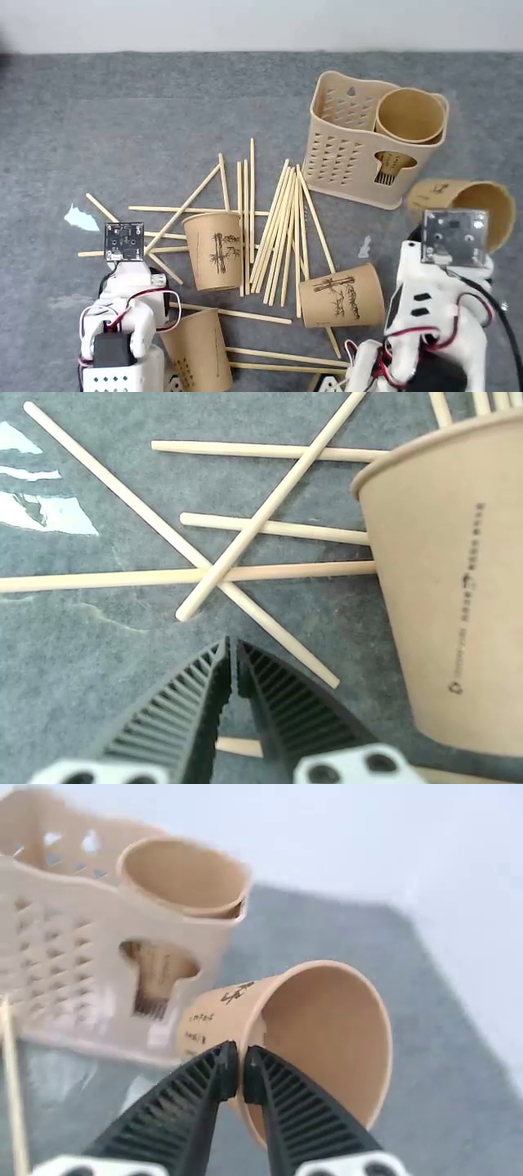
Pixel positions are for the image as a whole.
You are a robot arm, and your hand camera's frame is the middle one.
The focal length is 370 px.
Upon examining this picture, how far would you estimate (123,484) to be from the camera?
169 millimetres

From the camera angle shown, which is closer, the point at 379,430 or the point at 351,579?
the point at 351,579

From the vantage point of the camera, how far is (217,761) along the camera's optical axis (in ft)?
0.461

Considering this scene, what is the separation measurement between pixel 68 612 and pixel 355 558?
125 mm

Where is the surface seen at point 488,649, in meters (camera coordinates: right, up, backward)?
(0.055, -0.015, -0.090)

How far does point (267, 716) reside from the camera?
0.087 m

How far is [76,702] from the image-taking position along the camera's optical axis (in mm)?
147

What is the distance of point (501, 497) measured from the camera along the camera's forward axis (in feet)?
0.273

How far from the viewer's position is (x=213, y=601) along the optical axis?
6.21 inches

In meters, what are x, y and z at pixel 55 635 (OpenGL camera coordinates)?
(-0.085, -0.020, -0.154)

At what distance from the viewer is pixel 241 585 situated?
0.160 meters

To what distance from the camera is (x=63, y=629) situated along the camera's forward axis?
0.155 meters

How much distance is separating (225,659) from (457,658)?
0.065 metres

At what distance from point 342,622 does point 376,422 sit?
0.333 feet

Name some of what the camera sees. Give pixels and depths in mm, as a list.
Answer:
- cup (450,596): 94 mm

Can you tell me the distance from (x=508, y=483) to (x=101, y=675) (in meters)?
0.149
